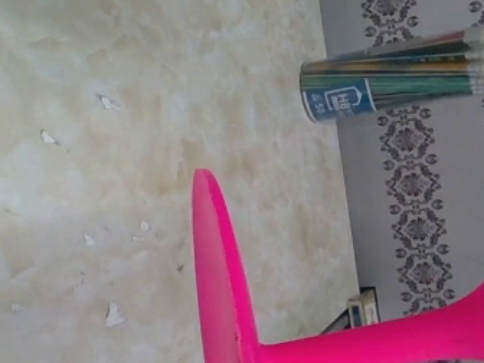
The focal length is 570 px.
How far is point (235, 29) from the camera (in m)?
0.47
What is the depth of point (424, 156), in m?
0.74
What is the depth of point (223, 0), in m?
0.46
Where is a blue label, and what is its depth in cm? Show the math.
Position in the image: (344, 98)
Endpoints: (305, 106), (371, 95)
Size in the image = sqrt((371 - 305)^2 + (106 - 95)^2) = 67 px
True size: about 7.0 cm
Depth = focal length * true size / size in the image = 570 * 7.0 / 67 = 59.6 cm
